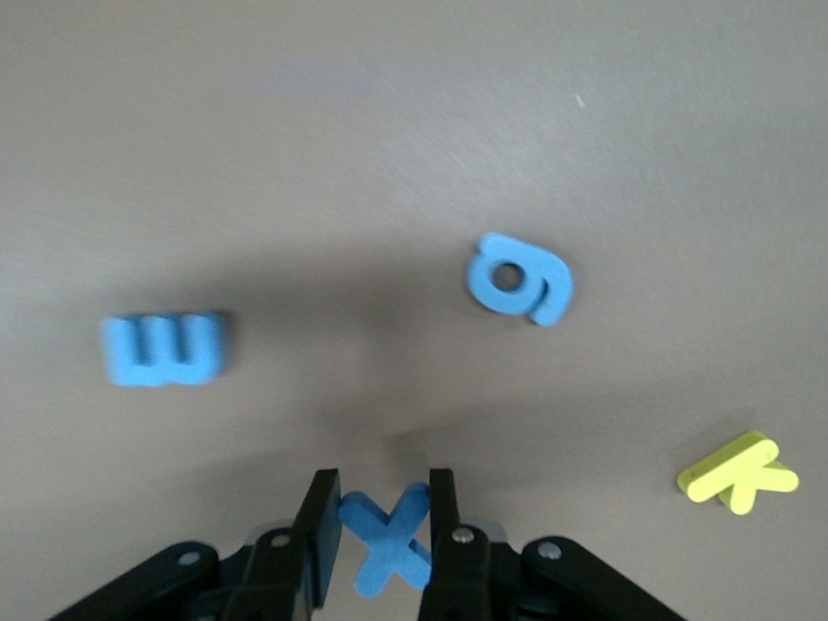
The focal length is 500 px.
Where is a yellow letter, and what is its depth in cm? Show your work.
Location: (738, 472)
Opposite edges: (701, 502), (778, 456)
Size in pixels = sqrt((778 - 701)^2 + (502 - 456)^2) = 90 px
Actual size: about 2.9 cm
Depth = focal length * actual size / size in pixels = 500 * 2.9 / 90 = 16.1 cm
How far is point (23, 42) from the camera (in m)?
0.155
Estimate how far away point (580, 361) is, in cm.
16.8
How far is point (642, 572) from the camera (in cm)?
18.1
